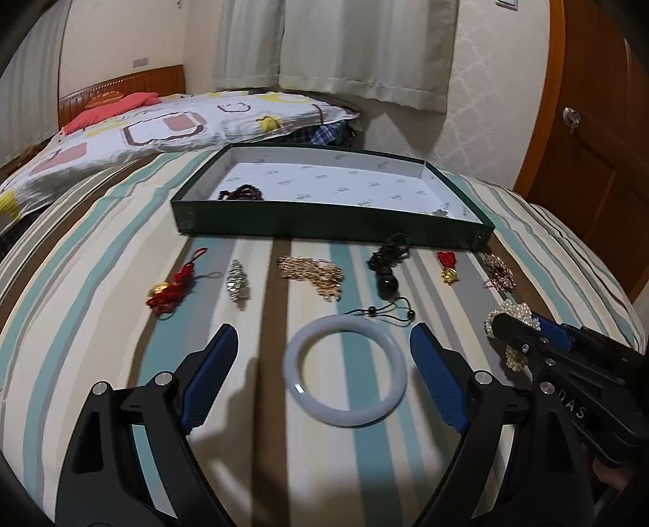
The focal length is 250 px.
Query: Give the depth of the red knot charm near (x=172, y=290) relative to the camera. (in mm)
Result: About 150 millimetres
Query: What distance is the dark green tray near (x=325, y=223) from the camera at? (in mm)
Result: About 216 millimetres
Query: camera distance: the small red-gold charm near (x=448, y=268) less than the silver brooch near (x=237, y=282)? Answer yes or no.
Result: No
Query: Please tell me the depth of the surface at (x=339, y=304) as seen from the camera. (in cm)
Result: About 17.2 centimetres
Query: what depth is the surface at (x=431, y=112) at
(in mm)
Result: About 779 millimetres
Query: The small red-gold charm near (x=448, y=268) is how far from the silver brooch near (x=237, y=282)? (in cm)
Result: About 18.2 centimetres
